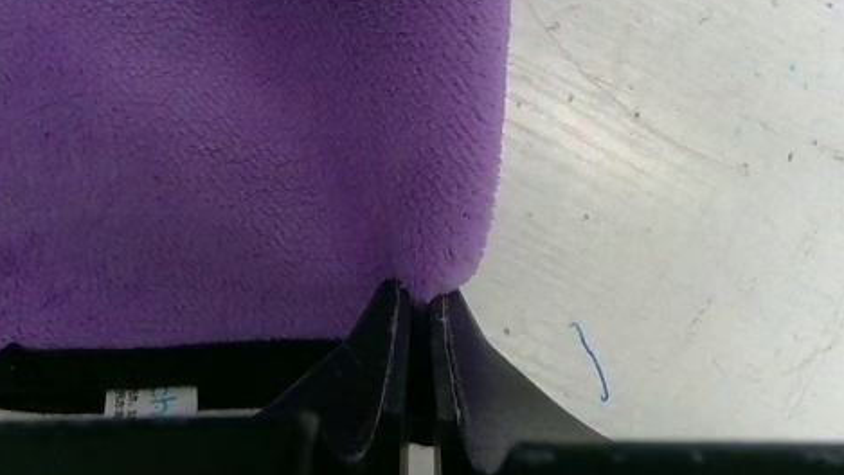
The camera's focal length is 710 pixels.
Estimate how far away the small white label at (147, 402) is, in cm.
16.2
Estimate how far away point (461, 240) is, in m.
0.139
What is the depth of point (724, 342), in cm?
19.4
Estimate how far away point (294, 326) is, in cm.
16.2
